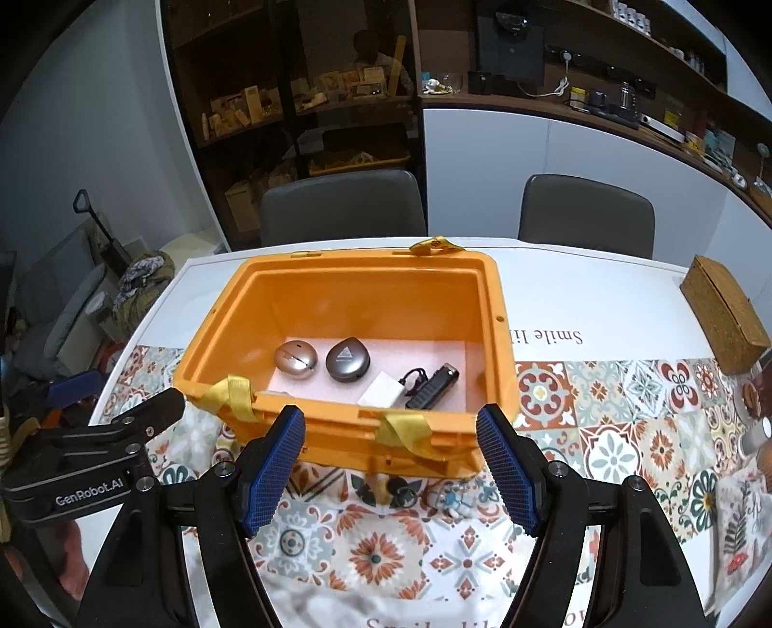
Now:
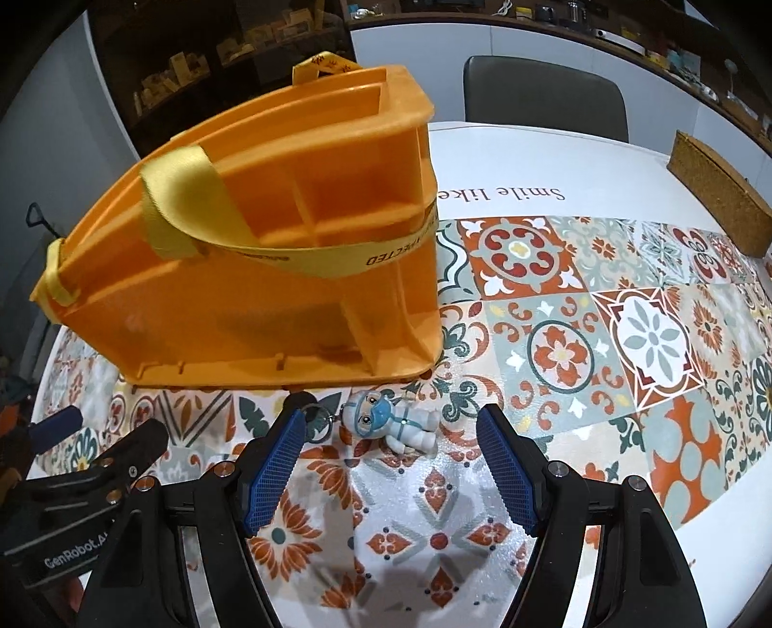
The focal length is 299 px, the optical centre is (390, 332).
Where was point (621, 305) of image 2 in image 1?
[597, 437]
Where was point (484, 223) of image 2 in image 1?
[520, 367]
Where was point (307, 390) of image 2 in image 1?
[401, 476]
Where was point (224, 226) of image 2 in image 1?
[426, 446]
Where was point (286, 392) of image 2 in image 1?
[387, 476]
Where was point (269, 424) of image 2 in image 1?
[374, 494]
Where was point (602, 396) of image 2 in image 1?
hidden
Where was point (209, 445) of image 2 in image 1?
[325, 502]
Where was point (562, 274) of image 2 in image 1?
[564, 414]
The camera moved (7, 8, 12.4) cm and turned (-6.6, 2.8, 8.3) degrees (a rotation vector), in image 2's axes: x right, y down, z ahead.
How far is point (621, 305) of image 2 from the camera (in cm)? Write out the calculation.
In image 1: (597, 437)
Lens distortion: too large to triangulate
Depth by eye ~ 18.6 cm
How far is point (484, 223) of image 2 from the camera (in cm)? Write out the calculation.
In image 1: (520, 367)
Lens distortion: too large to triangulate
Depth by eye ~ 25.3 cm
